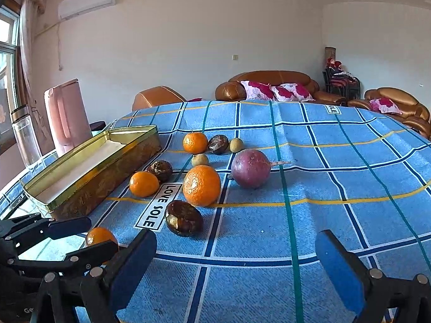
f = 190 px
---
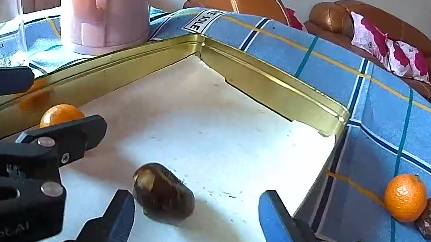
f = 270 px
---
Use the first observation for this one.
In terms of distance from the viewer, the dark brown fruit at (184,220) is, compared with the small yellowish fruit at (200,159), closer.
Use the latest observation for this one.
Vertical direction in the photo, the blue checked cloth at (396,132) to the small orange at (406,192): down.
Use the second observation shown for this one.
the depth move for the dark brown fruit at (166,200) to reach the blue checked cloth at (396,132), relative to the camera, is farther
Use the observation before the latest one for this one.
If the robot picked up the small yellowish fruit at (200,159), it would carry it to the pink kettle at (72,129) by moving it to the left in the frame.
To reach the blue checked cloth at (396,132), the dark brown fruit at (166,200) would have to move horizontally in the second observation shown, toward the right.
